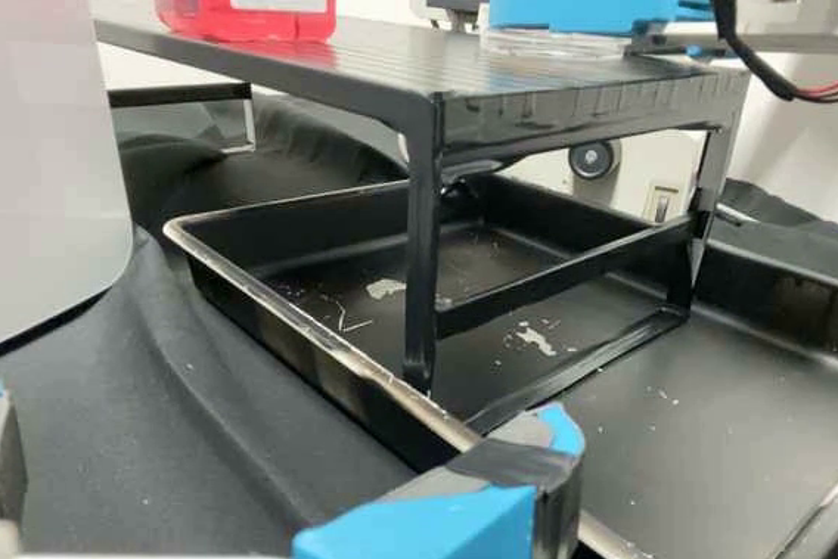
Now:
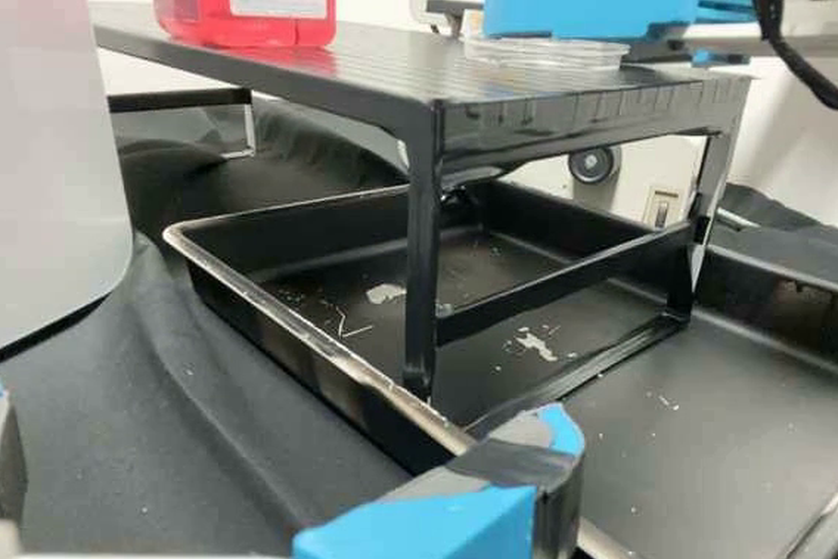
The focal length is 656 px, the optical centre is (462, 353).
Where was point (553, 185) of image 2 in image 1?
[554, 179]
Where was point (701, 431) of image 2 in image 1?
[700, 425]
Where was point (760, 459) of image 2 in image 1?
[759, 453]
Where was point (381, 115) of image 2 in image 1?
[381, 109]
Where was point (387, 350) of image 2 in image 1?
[387, 344]
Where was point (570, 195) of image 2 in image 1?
[570, 190]
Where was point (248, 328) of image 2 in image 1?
[248, 322]
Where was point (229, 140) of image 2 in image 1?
[229, 136]
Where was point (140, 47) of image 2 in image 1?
[141, 41]
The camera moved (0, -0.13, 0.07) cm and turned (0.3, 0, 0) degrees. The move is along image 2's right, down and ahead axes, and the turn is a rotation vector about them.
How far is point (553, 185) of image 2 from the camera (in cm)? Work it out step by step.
Match in image 1: (554, 179)
Lens distortion: small
Without the rotation = (554, 179) rotated by (-0.3, 0, 0) degrees = (554, 183)
Parallax in y = 183 - 185 = -2 px, too small to triangulate
Estimated depth ≈ 59.2 cm
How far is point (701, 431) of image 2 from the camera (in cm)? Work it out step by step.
Match in image 1: (700, 425)
Lens distortion: small
Without the rotation = (700, 425) rotated by (-0.3, 0, 0) degrees = (700, 428)
Parallax in y = 428 - 431 = -3 px, too small to triangulate
Estimated depth ≈ 32.0 cm
